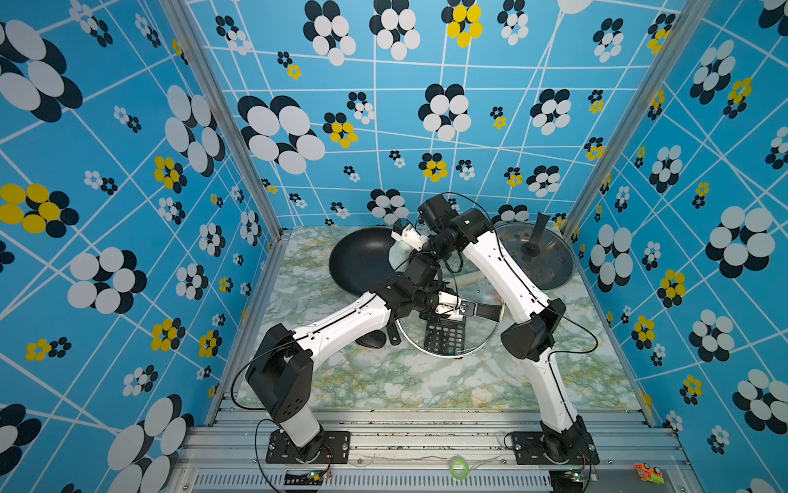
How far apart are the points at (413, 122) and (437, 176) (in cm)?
20.8
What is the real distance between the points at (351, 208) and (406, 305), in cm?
68.5
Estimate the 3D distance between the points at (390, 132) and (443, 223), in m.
0.464
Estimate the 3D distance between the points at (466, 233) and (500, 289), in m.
0.124
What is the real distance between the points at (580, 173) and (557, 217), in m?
0.206
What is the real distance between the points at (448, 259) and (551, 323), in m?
0.257
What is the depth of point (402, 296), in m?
0.616
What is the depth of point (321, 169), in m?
1.056
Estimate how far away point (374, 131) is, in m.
0.950
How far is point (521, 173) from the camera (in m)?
1.076
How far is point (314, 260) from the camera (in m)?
1.143
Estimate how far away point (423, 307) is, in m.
0.692
